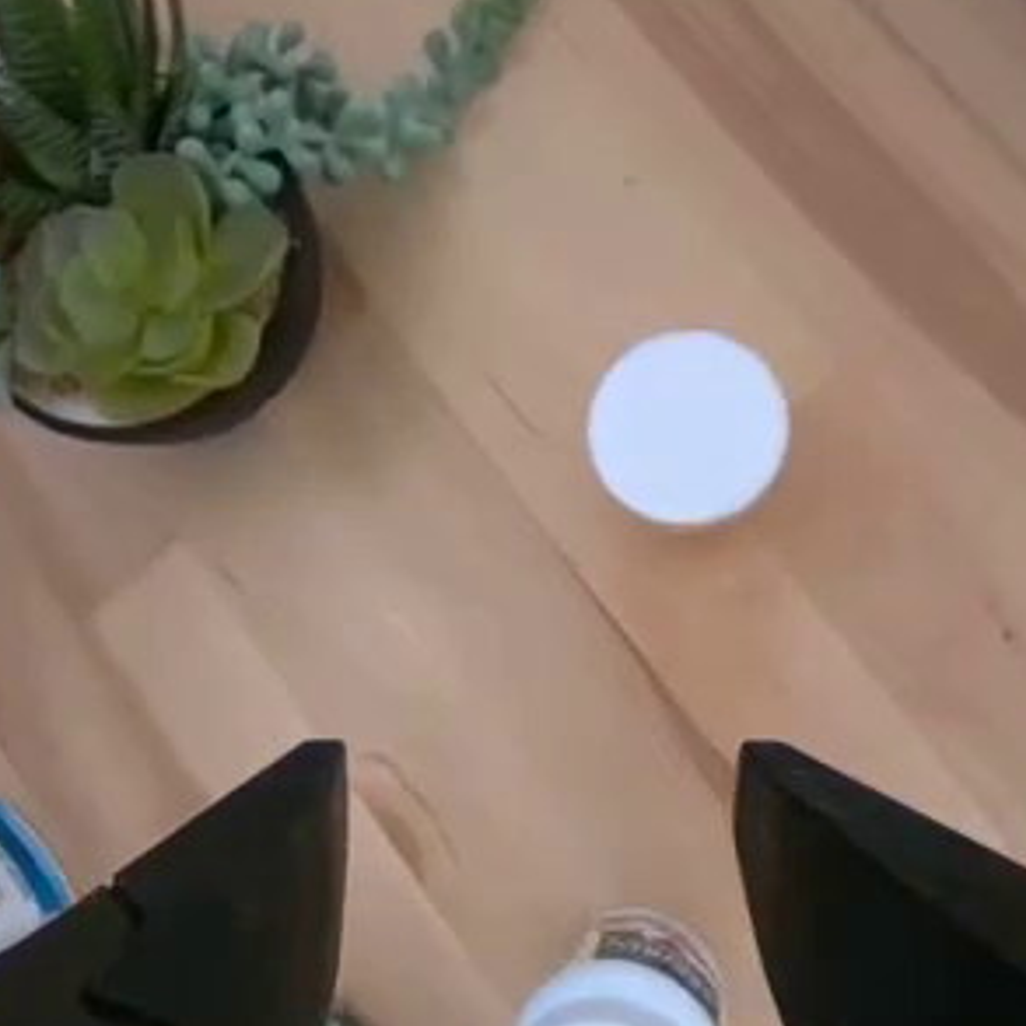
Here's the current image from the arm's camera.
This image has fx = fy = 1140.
### Any idea how wide the white cap located at column 691, row 407 is?
About 1.8 inches across.

### Estimate the distance between the camera and the white cap located at column 691, row 407.
That's 10.2 inches.

